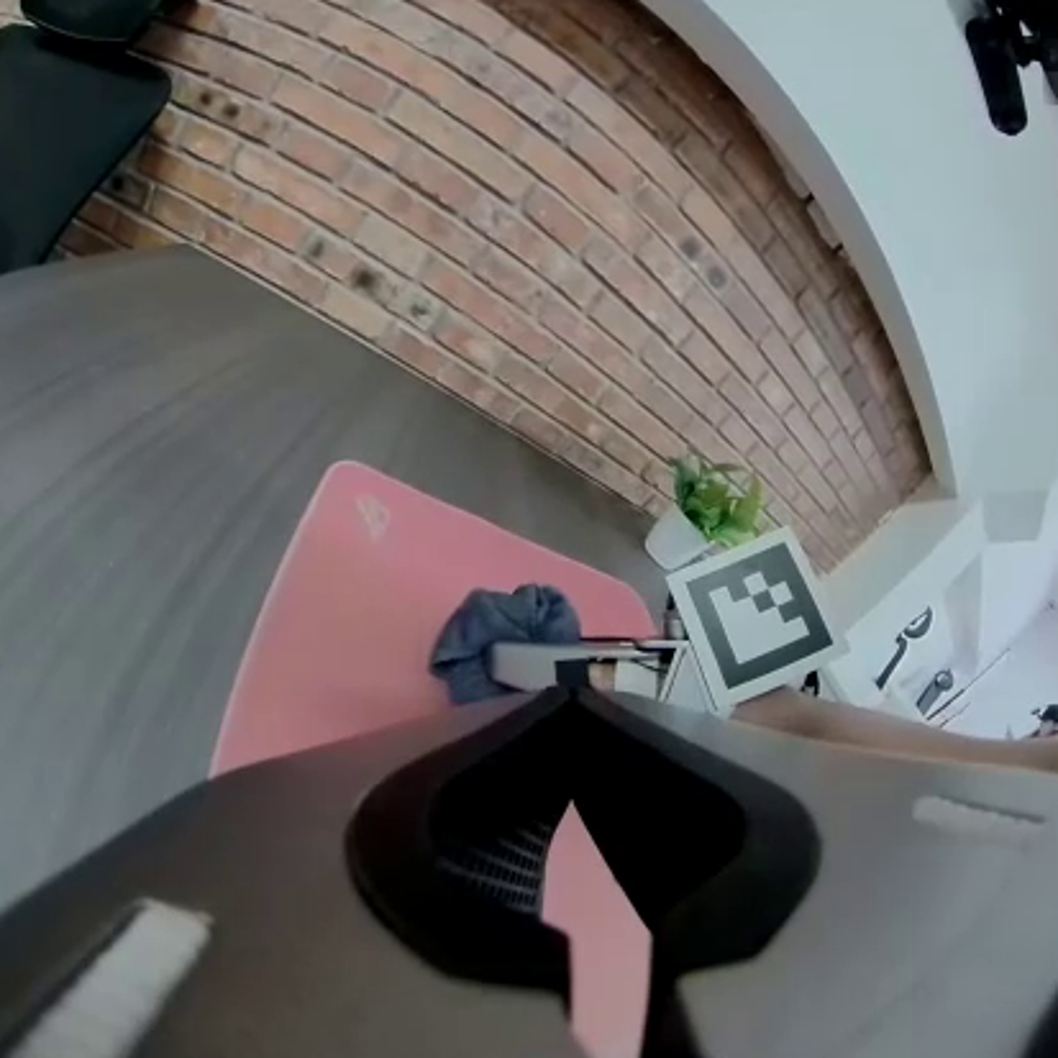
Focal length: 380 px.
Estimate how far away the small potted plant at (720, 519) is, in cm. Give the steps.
Physical span: about 15.2 cm
Opposite edges: (670, 510), (756, 527)
Apparent span = sqrt((756 - 670)^2 + (527 - 510)^2) = 88 px
Depth = focal length * physical span / apparent span = 380 * 15.2 / 88 = 65.6 cm
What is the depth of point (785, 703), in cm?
15.9
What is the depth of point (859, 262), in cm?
54.4
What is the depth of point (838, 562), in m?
1.180
